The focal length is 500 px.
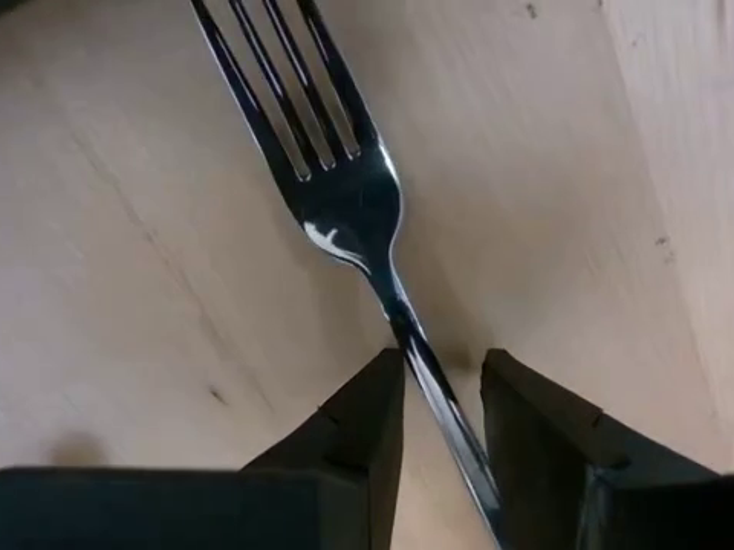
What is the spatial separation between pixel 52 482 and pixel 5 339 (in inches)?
3.28

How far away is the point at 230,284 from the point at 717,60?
0.108m

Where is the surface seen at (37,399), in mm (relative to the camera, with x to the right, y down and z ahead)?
(-70, 27, 107)

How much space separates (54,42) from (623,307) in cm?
12.4

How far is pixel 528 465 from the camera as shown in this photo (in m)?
0.074

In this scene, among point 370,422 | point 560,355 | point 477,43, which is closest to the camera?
point 370,422

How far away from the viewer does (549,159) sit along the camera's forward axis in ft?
0.325

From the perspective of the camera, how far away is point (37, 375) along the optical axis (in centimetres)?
10.5

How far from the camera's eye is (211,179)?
0.311ft

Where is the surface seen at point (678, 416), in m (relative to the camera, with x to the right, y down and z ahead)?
(0.080, 0.037, 0.123)

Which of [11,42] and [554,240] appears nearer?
[11,42]

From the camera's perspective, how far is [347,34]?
0.089 metres

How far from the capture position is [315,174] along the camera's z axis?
9.3 centimetres

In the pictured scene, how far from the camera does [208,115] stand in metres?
0.091

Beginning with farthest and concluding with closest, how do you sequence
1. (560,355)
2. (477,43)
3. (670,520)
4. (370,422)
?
(560,355), (477,43), (370,422), (670,520)

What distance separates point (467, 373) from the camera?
4.46 inches

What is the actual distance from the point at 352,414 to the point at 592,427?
33 mm

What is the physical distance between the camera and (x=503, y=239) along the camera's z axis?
104 millimetres

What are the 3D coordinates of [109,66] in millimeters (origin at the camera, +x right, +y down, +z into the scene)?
(-45, -36, 87)

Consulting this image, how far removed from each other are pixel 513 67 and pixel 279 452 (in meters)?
0.079

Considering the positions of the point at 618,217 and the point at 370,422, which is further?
the point at 618,217

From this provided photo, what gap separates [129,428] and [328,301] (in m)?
0.053
